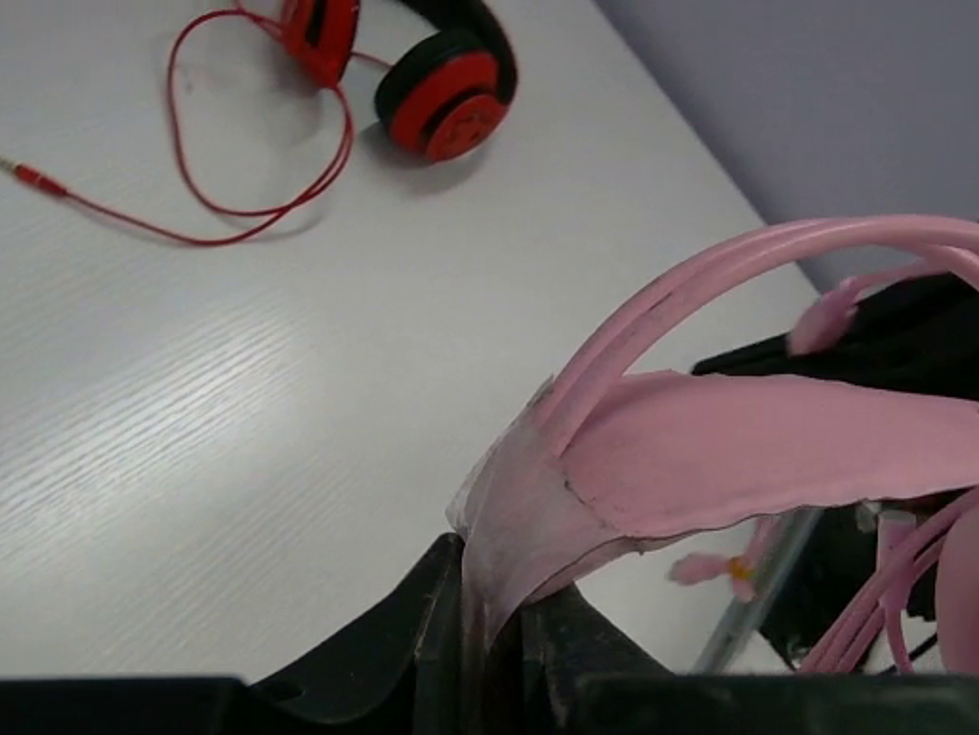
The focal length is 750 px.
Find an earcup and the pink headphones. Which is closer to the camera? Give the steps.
Earcup: at (436, 104), depth: about 48.4 cm
Pink headphones: at (619, 462), depth: about 12.1 cm
Depths: 12.1 < 48.4
Closer: pink headphones
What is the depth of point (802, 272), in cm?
78.4
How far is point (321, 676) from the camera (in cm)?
7.8
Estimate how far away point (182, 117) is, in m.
0.451
